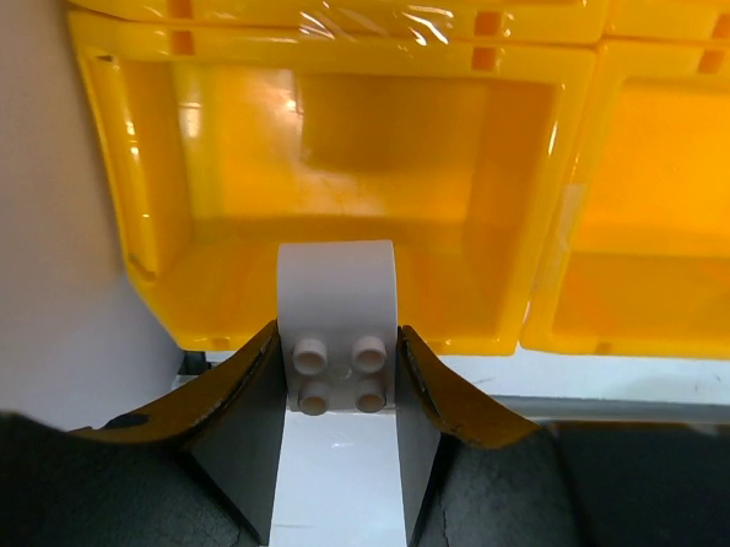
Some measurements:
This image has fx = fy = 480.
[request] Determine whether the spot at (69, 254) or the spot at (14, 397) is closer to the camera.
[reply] spot at (14, 397)
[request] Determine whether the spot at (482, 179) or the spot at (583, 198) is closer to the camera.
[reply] spot at (583, 198)
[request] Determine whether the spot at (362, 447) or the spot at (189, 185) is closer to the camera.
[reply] spot at (189, 185)
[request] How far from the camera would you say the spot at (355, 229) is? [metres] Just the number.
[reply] 0.253
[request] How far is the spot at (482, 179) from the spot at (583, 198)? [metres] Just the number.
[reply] 0.066
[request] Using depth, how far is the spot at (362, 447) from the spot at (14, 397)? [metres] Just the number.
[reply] 0.224
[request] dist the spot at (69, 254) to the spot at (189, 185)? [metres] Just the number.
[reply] 0.068
